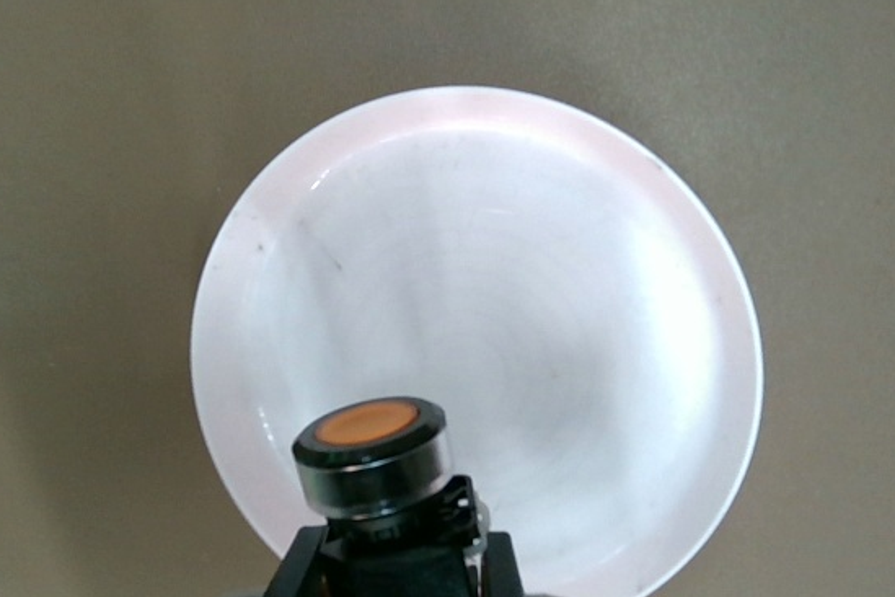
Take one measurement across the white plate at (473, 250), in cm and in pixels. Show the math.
Actual span: about 18.4 cm
Edge pixels: (200, 281), (760, 399)
Span in the image = sqrt((760 - 200)^2 + (399 - 281)^2) = 572 px
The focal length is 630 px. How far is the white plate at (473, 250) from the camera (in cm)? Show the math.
Distance = focal length * actual span / span in the image = 630 * 18.4 / 572 = 20.3 cm
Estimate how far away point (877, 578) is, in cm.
21.3
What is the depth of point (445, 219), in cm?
20.4
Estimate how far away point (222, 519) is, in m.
0.25
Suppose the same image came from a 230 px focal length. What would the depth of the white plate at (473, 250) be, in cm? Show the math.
Distance = focal length * actual span / span in the image = 230 * 18.4 / 572 = 7.4 cm
